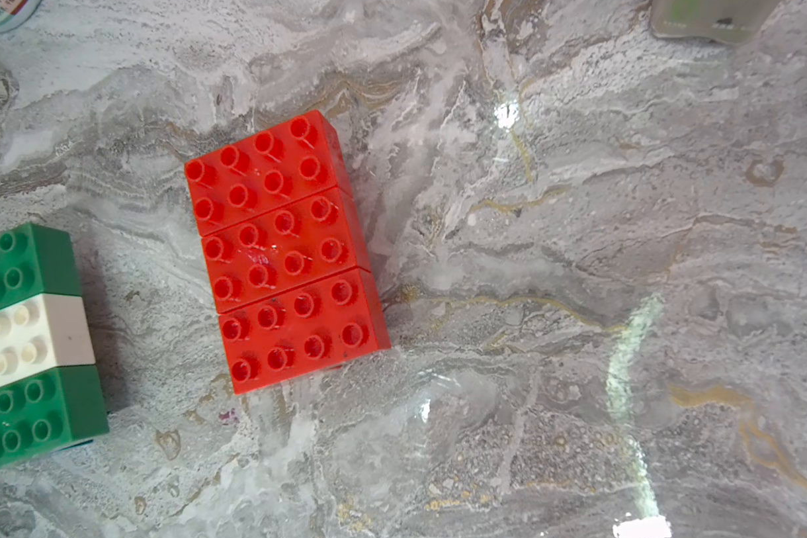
[request] What would a ruler say the red slab at [280, 165] is, lengthwise? Give it in mm. Roughly is fine. Just the number.
[reply] 67
